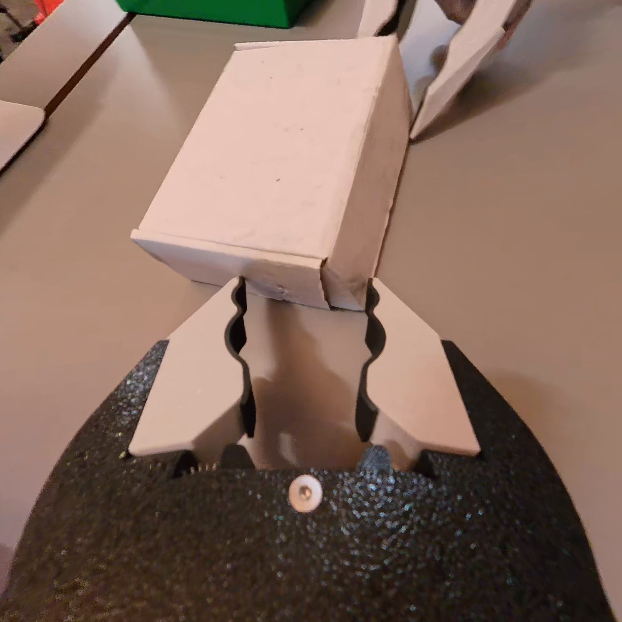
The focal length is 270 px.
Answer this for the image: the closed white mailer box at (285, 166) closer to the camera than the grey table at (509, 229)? yes
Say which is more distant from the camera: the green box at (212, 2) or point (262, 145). green box at (212, 2)
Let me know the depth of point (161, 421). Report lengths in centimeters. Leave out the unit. 6.6
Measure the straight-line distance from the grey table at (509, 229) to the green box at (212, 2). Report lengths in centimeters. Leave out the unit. 37.9
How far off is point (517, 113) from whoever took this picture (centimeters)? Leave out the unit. 18.9
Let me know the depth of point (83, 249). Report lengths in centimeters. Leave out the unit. 21.6
